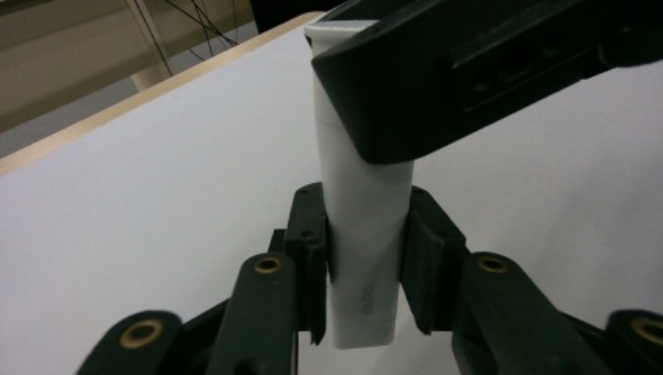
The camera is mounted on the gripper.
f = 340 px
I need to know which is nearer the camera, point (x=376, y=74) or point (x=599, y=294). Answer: Point (x=376, y=74).
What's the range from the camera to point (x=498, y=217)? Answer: About 0.191 meters.
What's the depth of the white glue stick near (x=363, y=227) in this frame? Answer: About 0.084 meters.
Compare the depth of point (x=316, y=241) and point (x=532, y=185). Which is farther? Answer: Point (x=532, y=185).
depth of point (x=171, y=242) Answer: About 0.215 meters.
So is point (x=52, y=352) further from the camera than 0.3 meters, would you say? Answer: No.
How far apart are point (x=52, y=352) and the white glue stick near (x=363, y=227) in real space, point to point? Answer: About 0.188 meters.
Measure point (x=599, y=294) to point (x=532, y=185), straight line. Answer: About 0.073 meters.
